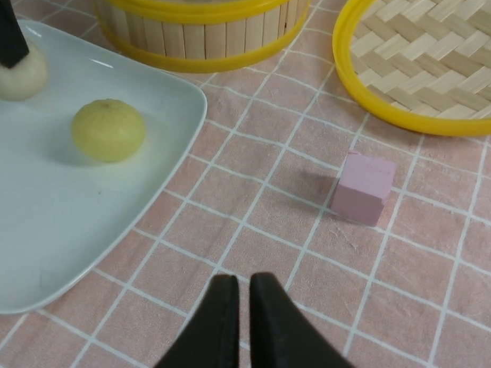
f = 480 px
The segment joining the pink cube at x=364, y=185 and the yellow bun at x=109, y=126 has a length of 19 cm.
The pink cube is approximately 3 cm in width.
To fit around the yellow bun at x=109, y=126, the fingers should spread 5 cm.
